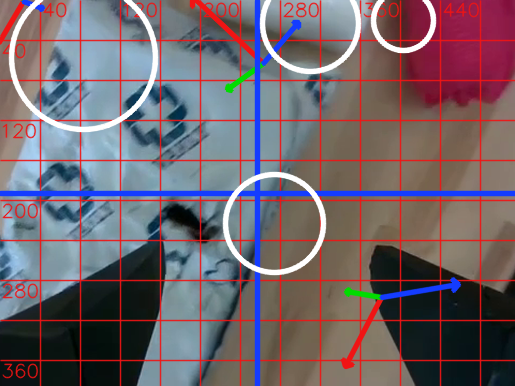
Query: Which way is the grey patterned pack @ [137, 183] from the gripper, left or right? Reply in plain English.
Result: Pretty sure it's left.
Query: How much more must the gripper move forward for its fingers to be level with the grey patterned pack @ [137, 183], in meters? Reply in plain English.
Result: I'd say 0.034 m.
